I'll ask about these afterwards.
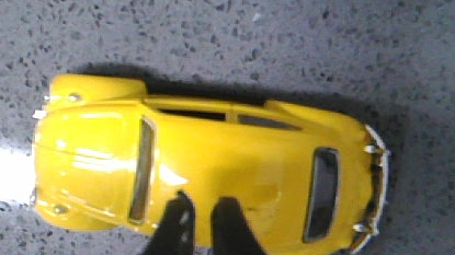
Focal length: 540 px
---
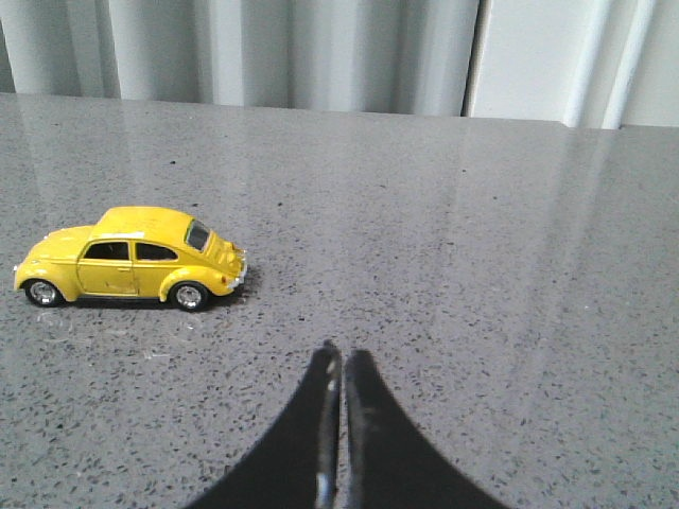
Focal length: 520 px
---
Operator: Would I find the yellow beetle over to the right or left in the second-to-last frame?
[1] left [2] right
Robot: 1
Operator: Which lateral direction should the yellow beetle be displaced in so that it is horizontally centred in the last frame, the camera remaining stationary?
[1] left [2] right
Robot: 2
